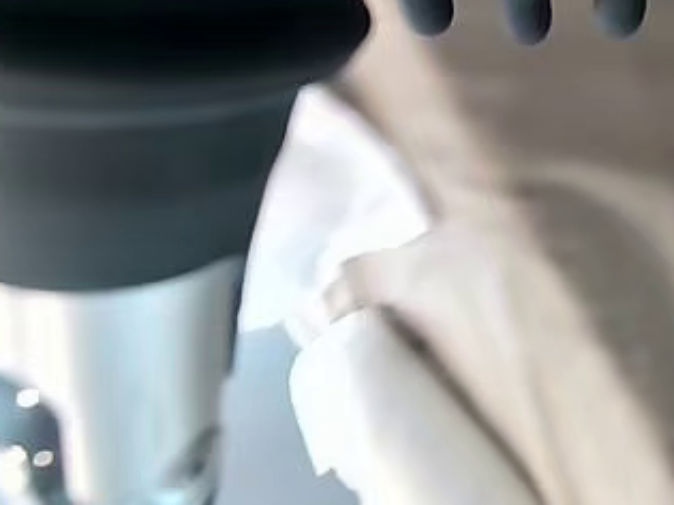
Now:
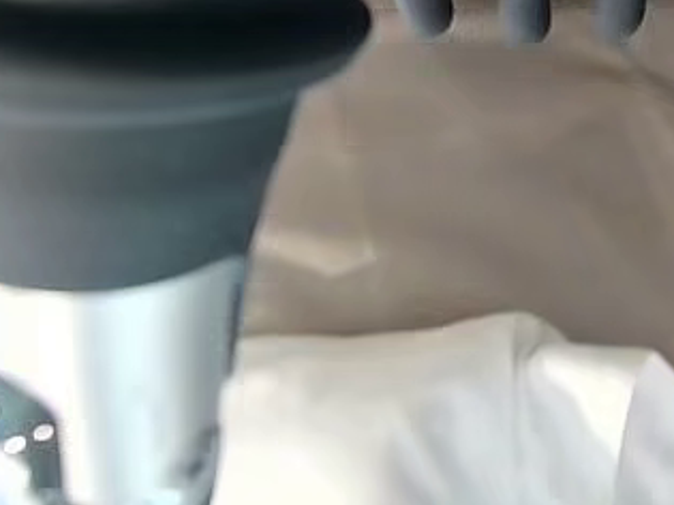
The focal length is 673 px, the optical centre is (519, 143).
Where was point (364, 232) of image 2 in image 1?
[648, 170]
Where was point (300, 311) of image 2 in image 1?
[591, 243]
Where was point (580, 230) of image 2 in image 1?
out of view
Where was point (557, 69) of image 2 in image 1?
out of view
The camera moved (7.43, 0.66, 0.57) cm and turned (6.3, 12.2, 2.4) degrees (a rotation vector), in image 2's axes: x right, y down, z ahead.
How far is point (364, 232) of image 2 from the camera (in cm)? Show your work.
Match in image 1: (648, 170)
Lens distortion: small
With the camera's turn undone = (648, 170) rotated by (-6.3, -12.2, -2.4) degrees = (506, 241)
Disparity in x = 506 - 364 = 142 px
Pixels from centre = 506 - 519 = -13 px
Depth = (focal length * move right - pixels from centre * move ahead) / disparity = (673 * 7.43 - (-13) * 0.57) / 142 = (5000.39 - (-7.41)) / 142 = 5007.8 / 142 = 35.3 cm
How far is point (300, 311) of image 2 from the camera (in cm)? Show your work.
Match in image 1: (591, 243)
Lens distortion: small
With the camera's turn undone = (591, 243) rotated by (-6.3, -12.2, -2.4) degrees = (453, 320)
Disparity in x = 453 - 300 = 153 px
Pixels from centre = 453 - 519 = -66 px
Depth = (focal length * move right - pixels from centre * move ahead) / disparity = (673 * 7.43 - (-66) * 0.57) / 153 = (5000.39 - (-37.62)) / 153 = 5038.01 / 153 = 32.9 cm
